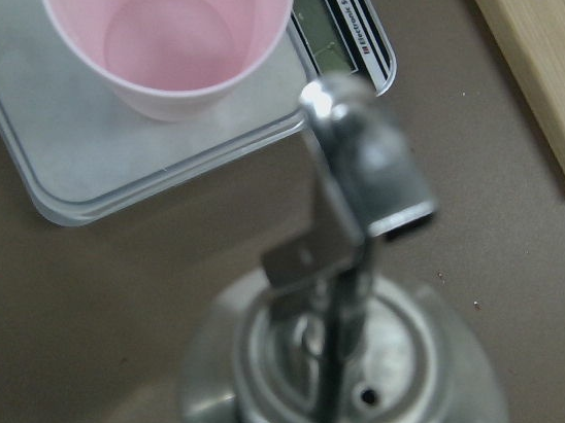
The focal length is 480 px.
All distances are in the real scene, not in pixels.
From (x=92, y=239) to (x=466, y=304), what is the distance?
21.9 centimetres

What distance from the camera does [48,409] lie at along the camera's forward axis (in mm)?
242

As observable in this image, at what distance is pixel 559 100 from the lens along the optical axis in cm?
29.2

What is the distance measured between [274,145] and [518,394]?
0.692 ft

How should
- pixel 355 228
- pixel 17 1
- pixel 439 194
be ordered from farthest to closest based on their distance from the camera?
pixel 439 194, pixel 17 1, pixel 355 228

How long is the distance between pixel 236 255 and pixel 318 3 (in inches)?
5.71

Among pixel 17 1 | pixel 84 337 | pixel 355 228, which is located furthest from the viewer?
pixel 84 337

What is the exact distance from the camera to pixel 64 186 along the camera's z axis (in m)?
0.213

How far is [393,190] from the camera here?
0.104 m

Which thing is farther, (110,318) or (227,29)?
(110,318)

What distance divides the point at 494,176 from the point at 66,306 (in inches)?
10.19

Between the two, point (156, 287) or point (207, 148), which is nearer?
point (207, 148)

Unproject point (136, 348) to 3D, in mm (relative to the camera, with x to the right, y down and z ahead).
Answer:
(-78, 73, 252)

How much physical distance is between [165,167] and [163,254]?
0.187ft

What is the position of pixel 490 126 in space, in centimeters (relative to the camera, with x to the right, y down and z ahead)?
(12.9, -5.3, 29.9)

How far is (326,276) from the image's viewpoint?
0.127 meters

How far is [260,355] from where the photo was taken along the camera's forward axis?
0.142 m

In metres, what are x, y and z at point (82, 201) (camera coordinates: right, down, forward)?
(-0.091, -0.005, 0.214)

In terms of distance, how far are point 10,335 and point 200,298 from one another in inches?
3.84

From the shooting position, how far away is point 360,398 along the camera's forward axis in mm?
140

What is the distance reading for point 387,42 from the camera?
26.7 centimetres

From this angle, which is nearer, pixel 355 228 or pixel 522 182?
pixel 355 228

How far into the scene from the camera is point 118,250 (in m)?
0.253
